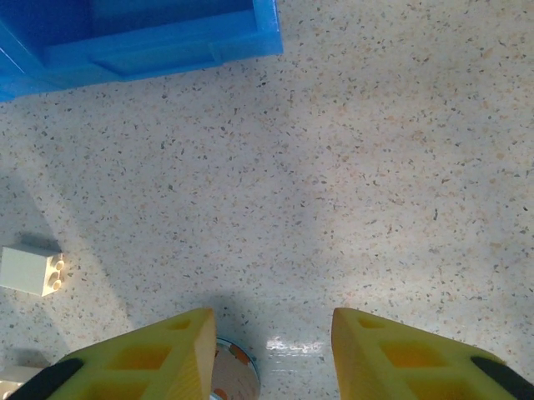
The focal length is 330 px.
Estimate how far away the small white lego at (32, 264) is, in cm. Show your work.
Physical span ≈ 3.4 cm
Endpoints: (26, 291), (36, 247)
Span in pixels = √((36 - 26)² + (291 - 247)²) = 45 px
Distance from the camera = focal length × physical span / span in pixels = 330 × 3.4 / 45 = 24.9 cm
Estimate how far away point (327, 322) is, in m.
0.24
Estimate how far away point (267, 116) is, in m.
0.23
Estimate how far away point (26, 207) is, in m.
0.26
